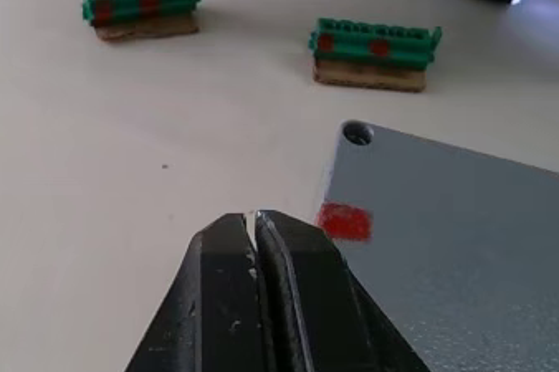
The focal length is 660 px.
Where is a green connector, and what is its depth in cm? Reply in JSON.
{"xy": [338, 40], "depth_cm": 25.2}
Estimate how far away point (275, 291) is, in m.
0.08
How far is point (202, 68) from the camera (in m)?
0.26
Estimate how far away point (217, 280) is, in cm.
7.4
